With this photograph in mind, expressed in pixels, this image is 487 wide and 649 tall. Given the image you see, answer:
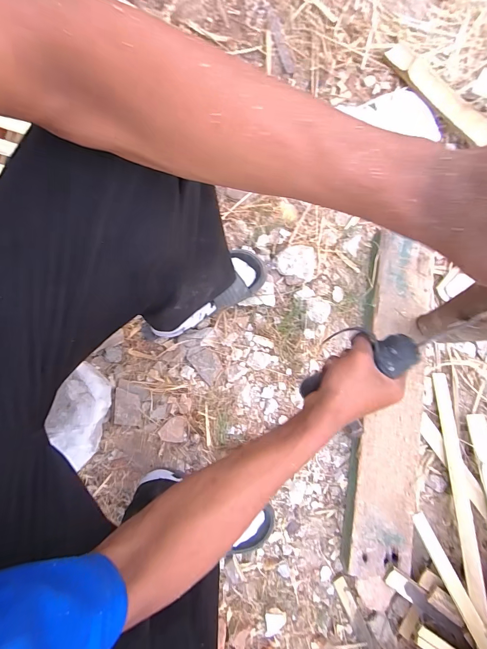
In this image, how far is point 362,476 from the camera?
583 mm

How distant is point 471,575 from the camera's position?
53.2cm

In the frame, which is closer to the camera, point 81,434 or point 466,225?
point 466,225

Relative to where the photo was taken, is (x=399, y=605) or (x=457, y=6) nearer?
(x=399, y=605)

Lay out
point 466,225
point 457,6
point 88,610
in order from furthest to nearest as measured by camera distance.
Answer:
point 457,6, point 88,610, point 466,225

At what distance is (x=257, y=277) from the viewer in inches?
25.15

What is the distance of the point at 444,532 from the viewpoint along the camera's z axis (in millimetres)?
604

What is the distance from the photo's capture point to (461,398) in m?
0.636

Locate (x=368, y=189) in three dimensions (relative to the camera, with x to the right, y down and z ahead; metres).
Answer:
(0.067, -0.072, 0.169)

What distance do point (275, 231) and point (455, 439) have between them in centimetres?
55.1

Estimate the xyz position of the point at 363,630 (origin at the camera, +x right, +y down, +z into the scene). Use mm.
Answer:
(219, 559, 575)

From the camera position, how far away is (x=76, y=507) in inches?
13.61

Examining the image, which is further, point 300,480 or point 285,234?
point 285,234

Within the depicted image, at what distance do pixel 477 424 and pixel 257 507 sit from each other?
54.6 cm

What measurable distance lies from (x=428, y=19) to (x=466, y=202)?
3.445ft

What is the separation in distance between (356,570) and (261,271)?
0.575 meters

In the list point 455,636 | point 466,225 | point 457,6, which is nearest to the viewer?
point 466,225

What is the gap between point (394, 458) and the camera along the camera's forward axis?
584 mm

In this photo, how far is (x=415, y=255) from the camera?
638mm

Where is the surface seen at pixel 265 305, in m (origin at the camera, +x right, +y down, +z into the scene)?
(0.047, -0.040, 0.673)

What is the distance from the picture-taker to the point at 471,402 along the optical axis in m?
0.631

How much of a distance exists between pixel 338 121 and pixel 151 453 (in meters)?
0.668

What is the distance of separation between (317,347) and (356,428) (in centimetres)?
17.0
